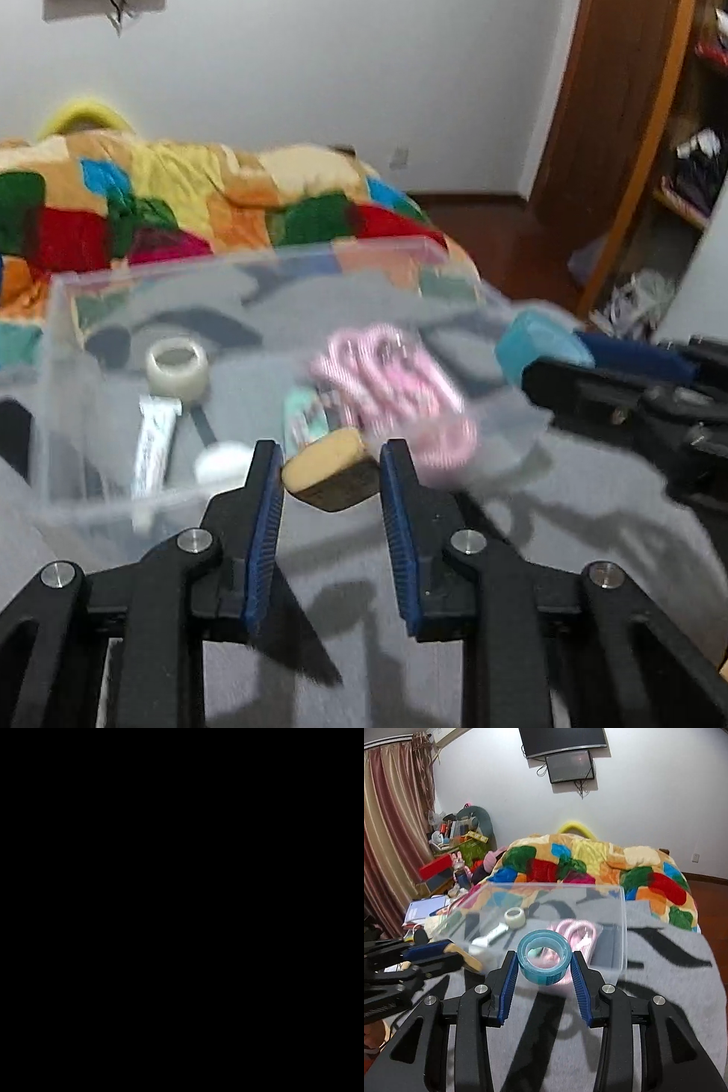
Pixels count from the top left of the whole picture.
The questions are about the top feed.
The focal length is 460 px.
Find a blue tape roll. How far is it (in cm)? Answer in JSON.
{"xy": [539, 347], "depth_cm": 15.5}
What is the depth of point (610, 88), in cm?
161.9
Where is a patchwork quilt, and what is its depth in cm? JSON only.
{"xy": [155, 208], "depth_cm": 70.4}
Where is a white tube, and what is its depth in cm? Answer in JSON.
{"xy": [155, 436], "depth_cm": 22.7}
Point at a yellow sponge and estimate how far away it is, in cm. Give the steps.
Pixel: (330, 466)
Endpoints: (293, 497), (370, 453)
Size in pixels = sqrt((370 - 293)^2 + (497 - 453)^2) = 89 px
Real size ≈ 2.3 cm
Depth = focal length * real size / size in pixels = 460 * 2.3 / 89 = 11.9 cm
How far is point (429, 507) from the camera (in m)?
0.094
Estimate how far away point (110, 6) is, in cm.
105.9
